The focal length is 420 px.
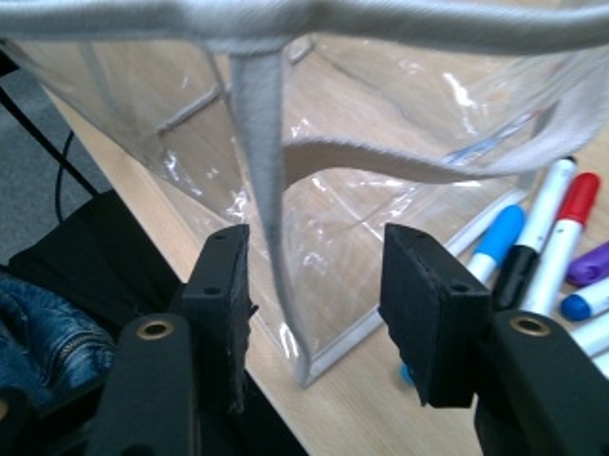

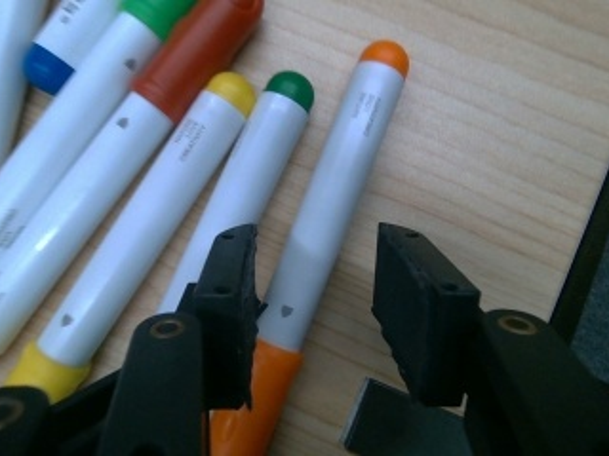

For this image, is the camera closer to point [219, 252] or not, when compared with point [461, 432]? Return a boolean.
True
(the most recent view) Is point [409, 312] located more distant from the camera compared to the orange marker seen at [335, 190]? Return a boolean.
False
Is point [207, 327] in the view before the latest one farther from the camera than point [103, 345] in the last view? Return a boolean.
False
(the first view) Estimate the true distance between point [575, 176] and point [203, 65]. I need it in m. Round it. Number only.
0.33
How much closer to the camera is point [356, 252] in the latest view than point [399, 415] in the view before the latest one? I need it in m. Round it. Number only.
0.10
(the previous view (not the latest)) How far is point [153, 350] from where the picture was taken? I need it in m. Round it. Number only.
0.06
